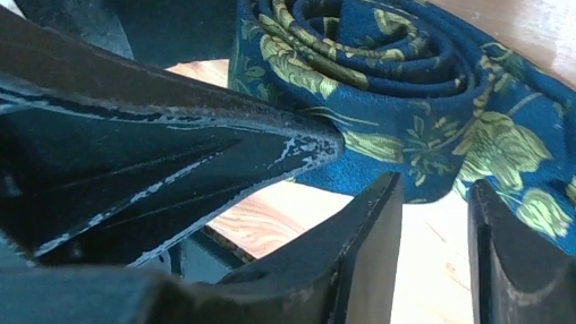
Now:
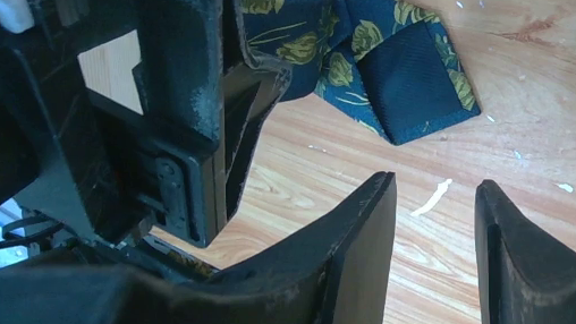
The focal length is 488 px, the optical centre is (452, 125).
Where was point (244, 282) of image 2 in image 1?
on the gripper
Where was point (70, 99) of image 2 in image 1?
moved
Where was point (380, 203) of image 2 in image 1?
on the gripper
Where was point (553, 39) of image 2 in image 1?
out of view
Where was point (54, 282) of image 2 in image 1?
on the gripper
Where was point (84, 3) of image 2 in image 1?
moved
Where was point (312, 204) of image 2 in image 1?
hidden
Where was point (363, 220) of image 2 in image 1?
on the gripper
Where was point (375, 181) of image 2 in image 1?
on the gripper
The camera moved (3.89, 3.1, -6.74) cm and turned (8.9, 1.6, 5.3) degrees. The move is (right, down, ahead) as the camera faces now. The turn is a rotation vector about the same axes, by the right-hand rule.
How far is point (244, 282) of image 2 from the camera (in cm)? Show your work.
Same point in image 1: it moves with the camera, so can't triangulate
Depth ~ 6.7 cm
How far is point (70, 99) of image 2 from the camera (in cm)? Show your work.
Same point in image 1: it moved, so can't triangulate
Depth ~ 10.5 cm
